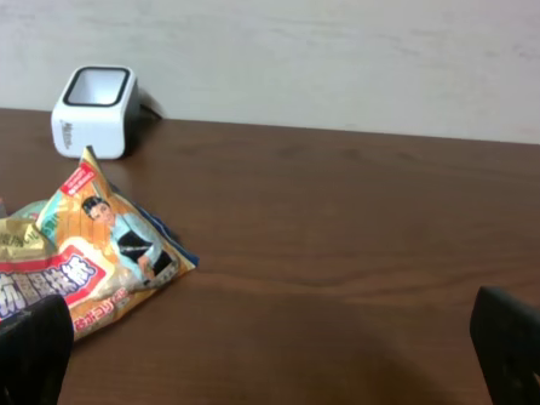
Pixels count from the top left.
Along the tool axis, the small white box seen at (x=96, y=109) sits beyond the tool tip by 388 millimetres.
Distance from the claw tips to the snack bag seen at (x=96, y=254) is estimated at 221 millimetres.
Compared with the jaws, the small white box seen at (x=96, y=109) is off to the left.
